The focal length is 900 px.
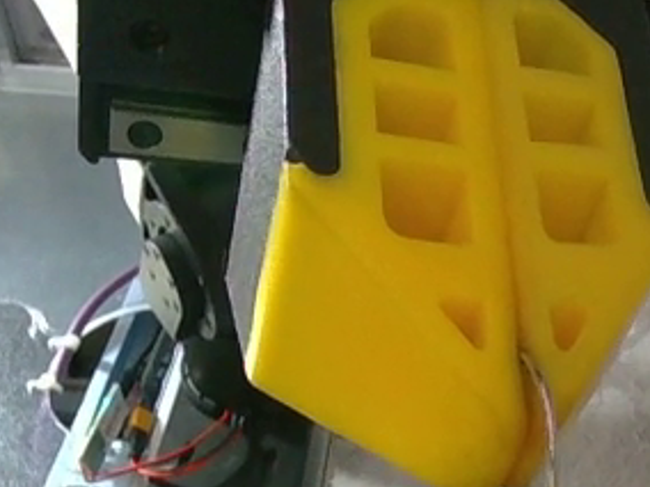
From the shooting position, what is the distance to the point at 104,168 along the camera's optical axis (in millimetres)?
624

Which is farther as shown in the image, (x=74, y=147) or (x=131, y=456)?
(x=74, y=147)

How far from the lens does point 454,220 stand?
0.339 ft

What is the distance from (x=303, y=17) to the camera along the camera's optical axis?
108 mm

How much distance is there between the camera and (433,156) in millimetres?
102

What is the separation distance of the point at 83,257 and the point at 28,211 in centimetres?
5.9

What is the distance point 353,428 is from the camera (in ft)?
0.347

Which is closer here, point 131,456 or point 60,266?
point 131,456

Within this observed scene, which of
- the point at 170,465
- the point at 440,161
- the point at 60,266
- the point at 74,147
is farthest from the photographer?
the point at 74,147

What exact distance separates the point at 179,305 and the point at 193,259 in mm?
22

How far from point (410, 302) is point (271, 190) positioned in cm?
2.3

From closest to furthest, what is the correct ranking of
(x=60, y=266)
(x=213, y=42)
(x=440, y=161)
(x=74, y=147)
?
1. (x=440, y=161)
2. (x=213, y=42)
3. (x=60, y=266)
4. (x=74, y=147)

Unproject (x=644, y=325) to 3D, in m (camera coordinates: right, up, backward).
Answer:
(0.186, -0.048, -0.500)

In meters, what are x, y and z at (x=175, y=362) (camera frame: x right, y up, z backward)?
(-0.079, -0.065, -0.496)

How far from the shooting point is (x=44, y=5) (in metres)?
0.442

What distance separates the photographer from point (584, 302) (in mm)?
97

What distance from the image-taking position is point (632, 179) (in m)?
0.107

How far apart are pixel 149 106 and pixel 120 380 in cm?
35.3

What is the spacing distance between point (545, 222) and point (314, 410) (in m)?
0.036

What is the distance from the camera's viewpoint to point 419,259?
0.312ft

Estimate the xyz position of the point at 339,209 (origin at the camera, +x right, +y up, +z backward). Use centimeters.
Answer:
(0.2, 0.4, -9.6)

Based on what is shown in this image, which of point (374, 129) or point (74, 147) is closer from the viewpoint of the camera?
point (374, 129)

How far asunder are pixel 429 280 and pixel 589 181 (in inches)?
1.04
